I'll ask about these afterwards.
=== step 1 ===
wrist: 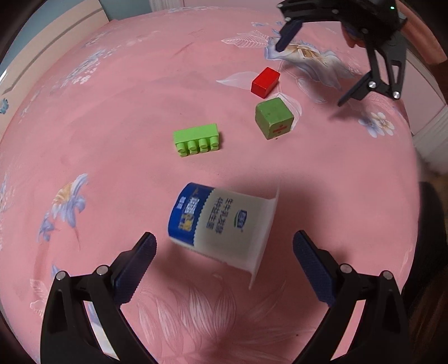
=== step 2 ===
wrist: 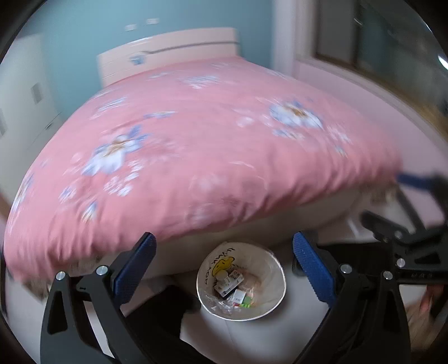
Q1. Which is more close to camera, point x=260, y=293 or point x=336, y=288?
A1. Point x=336, y=288.

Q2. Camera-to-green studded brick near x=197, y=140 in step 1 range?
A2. About 6.2 in.

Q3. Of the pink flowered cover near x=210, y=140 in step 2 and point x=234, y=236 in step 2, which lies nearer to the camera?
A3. The pink flowered cover near x=210, y=140 in step 2.

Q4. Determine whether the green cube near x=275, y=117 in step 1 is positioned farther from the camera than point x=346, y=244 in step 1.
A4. Yes.

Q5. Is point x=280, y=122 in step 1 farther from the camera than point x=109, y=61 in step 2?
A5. No.

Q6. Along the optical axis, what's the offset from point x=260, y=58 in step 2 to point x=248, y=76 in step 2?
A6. About -36.7 in.

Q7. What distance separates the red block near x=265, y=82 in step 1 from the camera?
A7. About 6.9 in.

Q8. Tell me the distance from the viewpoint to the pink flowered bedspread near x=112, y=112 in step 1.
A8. About 7.8 in.

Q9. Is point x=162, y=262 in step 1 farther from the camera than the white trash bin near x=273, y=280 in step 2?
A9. No.

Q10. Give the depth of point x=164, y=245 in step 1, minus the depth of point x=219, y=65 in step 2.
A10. -49.7 in.

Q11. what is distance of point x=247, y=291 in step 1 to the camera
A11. About 4.6 in.

